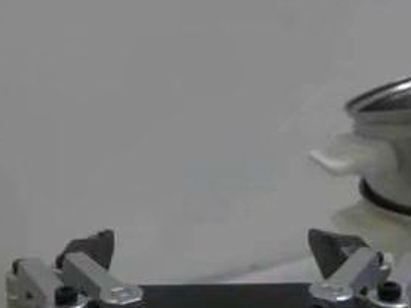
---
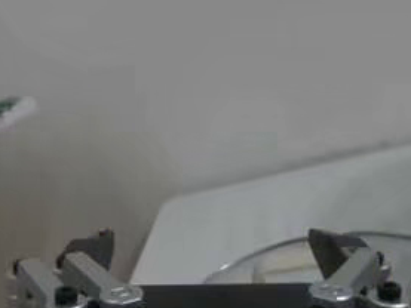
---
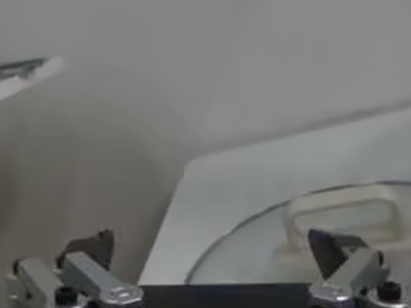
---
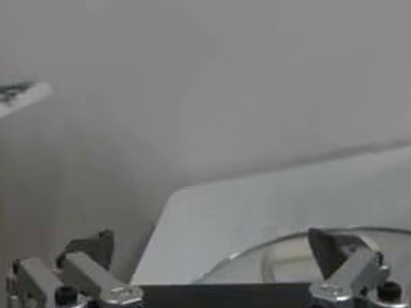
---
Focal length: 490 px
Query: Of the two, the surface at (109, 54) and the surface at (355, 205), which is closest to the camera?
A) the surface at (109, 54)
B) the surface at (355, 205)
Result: B
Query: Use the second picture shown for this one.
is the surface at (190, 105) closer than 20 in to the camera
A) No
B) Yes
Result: A
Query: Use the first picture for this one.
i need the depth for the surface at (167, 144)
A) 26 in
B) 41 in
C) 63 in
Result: A
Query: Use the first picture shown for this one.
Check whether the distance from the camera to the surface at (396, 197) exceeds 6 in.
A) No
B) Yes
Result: B
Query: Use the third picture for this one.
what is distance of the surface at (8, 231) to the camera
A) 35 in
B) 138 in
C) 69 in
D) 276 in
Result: A
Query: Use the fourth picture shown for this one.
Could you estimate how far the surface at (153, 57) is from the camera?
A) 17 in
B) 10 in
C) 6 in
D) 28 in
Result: D
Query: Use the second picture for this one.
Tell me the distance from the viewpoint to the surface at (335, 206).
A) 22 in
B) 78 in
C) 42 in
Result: A
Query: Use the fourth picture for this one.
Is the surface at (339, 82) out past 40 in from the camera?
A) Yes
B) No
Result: B
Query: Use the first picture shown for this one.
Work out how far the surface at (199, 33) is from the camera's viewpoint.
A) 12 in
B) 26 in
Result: B
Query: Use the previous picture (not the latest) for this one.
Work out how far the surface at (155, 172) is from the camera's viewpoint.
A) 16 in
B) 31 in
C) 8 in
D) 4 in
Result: B
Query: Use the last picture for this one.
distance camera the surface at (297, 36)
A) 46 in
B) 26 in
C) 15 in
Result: B
